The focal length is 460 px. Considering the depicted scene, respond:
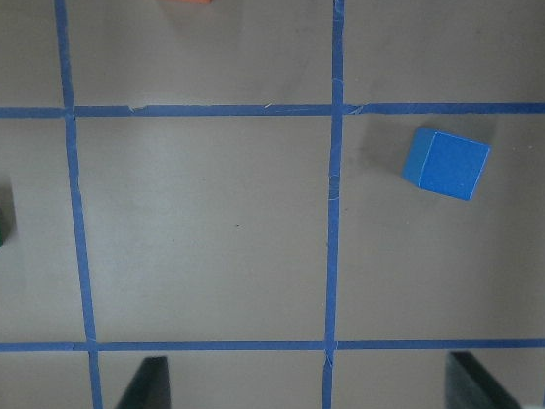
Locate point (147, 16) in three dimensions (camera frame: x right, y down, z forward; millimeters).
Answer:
(-109, -165, 397)

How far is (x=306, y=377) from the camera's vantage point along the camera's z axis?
0.482 m

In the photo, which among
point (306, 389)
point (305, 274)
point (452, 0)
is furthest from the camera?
point (306, 389)

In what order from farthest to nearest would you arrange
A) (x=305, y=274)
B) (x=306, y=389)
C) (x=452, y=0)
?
1. (x=306, y=389)
2. (x=305, y=274)
3. (x=452, y=0)

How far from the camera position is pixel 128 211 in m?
0.438

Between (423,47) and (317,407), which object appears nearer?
(423,47)

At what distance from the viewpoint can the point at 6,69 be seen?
406mm

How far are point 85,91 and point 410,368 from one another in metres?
0.422

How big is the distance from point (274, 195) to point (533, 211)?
0.250 meters

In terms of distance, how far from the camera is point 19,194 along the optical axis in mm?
434

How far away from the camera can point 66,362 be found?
0.476 meters

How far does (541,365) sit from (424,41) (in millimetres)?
355

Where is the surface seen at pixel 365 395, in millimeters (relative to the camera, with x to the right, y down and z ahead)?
(98, 203, 487)

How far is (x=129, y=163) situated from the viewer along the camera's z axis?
42.7 centimetres

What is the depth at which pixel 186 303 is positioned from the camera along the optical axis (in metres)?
0.461

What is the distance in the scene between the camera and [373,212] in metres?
0.440

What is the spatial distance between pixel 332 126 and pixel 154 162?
6.68 inches

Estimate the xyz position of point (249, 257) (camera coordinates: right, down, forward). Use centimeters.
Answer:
(-2.3, 5.2, 45.0)

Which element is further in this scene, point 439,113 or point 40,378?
point 40,378

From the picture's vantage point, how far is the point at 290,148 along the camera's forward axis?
42.5 centimetres

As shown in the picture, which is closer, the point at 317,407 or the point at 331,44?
the point at 331,44

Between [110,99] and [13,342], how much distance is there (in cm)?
27.3

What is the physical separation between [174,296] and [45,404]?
0.629 ft
